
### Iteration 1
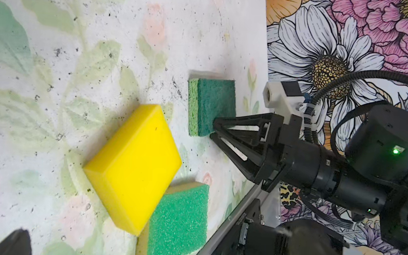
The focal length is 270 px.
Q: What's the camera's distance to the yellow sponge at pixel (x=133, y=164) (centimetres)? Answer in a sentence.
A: The picture puts the yellow sponge at pixel (x=133, y=164) at a depth of 22.0 cm.
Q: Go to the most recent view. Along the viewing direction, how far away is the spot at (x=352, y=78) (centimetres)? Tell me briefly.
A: The depth at the spot at (x=352, y=78) is 54.7 cm.
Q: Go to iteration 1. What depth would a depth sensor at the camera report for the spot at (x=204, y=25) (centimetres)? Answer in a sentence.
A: Looking through the camera, the spot at (x=204, y=25) is about 37.6 cm away.

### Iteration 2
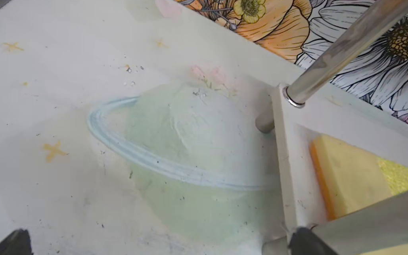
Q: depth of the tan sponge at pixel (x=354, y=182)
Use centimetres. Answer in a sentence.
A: Relative to the camera, the tan sponge at pixel (x=354, y=182) sits at a depth of 28.2 cm.
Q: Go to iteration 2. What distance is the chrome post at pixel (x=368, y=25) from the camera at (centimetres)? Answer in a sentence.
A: In camera coordinates, the chrome post at pixel (x=368, y=25) has a depth of 26.8 cm.
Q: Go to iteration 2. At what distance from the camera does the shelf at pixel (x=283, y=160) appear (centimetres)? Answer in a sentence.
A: The shelf at pixel (x=283, y=160) appears at a camera distance of 29.8 cm.
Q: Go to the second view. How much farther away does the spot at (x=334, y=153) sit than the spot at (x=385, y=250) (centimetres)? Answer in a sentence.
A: Relative to the spot at (x=385, y=250), the spot at (x=334, y=153) is further back by 4.0 cm.
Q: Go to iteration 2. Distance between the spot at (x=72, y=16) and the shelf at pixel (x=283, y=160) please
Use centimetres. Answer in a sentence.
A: The spot at (x=72, y=16) and the shelf at pixel (x=283, y=160) are 32.6 cm apart.
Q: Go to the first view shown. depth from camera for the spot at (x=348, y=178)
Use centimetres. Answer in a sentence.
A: The spot at (x=348, y=178) appears at a camera distance of 34.1 cm.
